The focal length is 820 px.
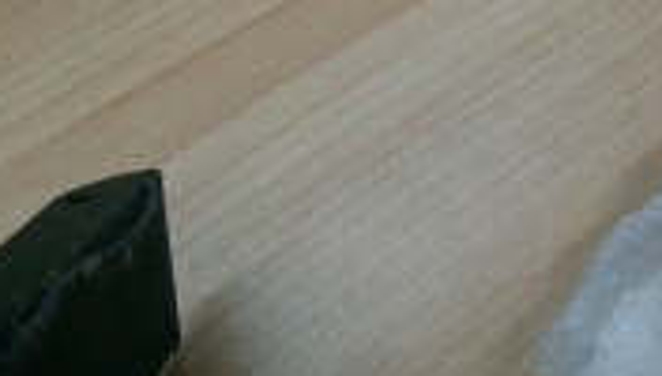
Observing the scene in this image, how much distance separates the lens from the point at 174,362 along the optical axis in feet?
0.347

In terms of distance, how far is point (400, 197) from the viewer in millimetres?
114

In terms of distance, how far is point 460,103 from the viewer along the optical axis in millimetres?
121

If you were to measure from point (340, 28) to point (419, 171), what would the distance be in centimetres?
2.9

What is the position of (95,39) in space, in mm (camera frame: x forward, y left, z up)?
(133, 36, 23)

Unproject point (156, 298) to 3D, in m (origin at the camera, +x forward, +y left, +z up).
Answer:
(0.086, 0.018, -0.012)

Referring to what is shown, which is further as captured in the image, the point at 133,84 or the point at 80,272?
the point at 133,84

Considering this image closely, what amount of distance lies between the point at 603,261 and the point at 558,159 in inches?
0.66

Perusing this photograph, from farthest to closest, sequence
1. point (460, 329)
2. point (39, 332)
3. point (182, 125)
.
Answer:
point (182, 125) → point (460, 329) → point (39, 332)

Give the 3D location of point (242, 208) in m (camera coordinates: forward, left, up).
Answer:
(0.116, 0.012, -0.003)

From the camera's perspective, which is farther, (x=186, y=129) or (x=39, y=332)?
(x=186, y=129)

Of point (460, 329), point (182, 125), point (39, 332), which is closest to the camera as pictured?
point (39, 332)

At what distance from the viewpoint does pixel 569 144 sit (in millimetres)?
116

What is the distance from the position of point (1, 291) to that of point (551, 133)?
0.078 meters

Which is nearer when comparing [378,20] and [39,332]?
[39,332]

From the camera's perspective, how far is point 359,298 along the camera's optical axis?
4.22 inches

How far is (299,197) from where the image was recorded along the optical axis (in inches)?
4.56

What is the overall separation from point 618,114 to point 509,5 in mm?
26

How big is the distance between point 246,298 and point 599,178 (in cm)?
5.2

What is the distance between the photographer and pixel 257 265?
0.111m

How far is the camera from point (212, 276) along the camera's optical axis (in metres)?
0.111

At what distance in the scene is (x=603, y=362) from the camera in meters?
0.099

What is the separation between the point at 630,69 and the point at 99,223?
8.2cm
